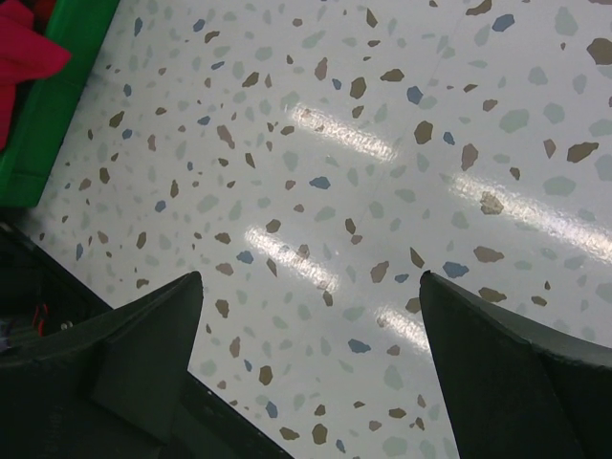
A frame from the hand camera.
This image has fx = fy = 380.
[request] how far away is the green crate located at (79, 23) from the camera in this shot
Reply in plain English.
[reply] The camera is separated from the green crate by 41.3 cm.
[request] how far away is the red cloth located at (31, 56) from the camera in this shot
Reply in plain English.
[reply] The camera is separated from the red cloth located at (31, 56) by 37.2 cm.
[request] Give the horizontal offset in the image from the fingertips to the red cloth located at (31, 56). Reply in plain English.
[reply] In the left-right direction, the red cloth located at (31, 56) is displaced from the claw by 28.2 cm left.
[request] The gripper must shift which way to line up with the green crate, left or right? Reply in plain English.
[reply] The side of the gripper that the green crate is on is the left.
